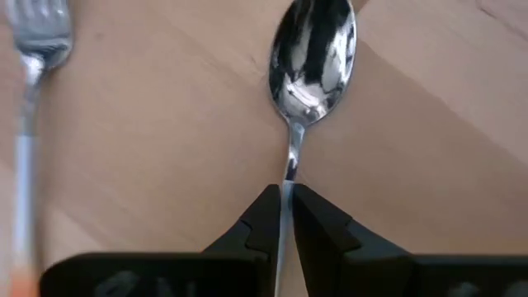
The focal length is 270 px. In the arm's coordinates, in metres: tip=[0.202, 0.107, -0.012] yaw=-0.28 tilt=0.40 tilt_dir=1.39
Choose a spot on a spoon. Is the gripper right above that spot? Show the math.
Spoon: at (313, 58)
Spot straight below the gripper: (289, 194)
Error right in the picture ≈ 0.009 m
Error up in the picture ≈ 0.055 m
Picture right, in the arm's axes = (cos(yaw), sin(yaw)) = (cos(-0.28), sin(-0.28)) = (0.961, -0.276)
Picture up, in the arm's axes = (-sin(yaw), cos(yaw)) = (0.276, 0.961)
Move = error right × picture right + error up × picture up = 0.009 × (0.961, -0.276) + 0.055 × (0.276, 0.961) = (0.024, 0.050) m
Goal = tip + move = (0.202, 0.107) + (0.024, 0.050) = (0.226, 0.157) m
Distance to move = √(0.024² + 0.050²) = 0.055 m
Lined up (within 0.02 m)? 0.055 ≥ 0.02, so no
